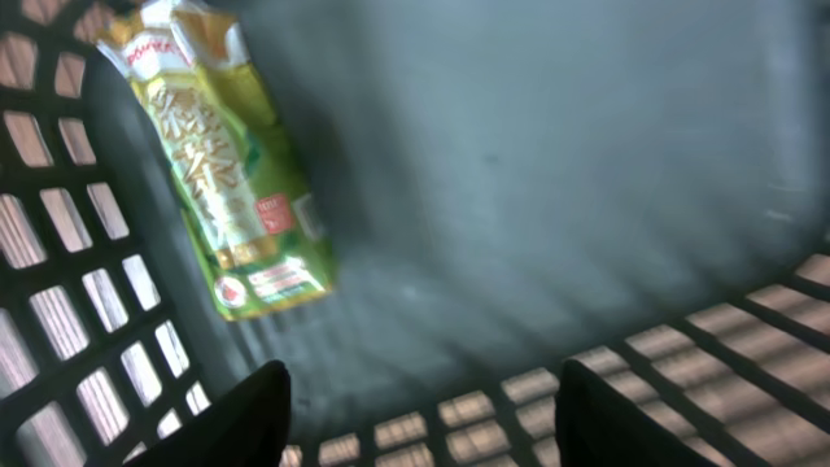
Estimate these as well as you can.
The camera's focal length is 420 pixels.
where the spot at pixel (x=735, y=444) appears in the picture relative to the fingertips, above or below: Below
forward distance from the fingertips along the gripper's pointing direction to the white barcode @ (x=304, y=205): 10 centimeters
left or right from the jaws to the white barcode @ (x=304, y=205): Left
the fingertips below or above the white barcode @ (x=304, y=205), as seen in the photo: Below
